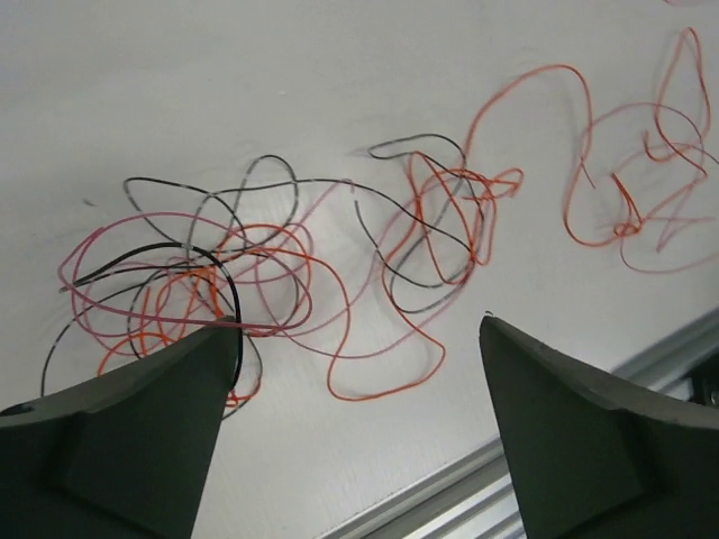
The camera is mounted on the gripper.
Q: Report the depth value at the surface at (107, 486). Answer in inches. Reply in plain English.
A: Somewhere near 3.0 inches.
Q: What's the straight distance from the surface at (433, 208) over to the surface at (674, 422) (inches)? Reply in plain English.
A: Around 10.9 inches.
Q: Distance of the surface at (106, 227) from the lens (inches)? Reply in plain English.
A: Somewhere near 10.1 inches.
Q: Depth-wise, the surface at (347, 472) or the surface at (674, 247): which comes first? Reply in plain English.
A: The surface at (347, 472), I think.
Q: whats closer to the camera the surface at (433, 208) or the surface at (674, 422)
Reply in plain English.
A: The nearer one is the surface at (674, 422).
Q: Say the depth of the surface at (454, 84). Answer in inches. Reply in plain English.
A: I'd estimate 12.9 inches.
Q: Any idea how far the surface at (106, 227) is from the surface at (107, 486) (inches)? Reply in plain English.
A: It comes to 8.6 inches.
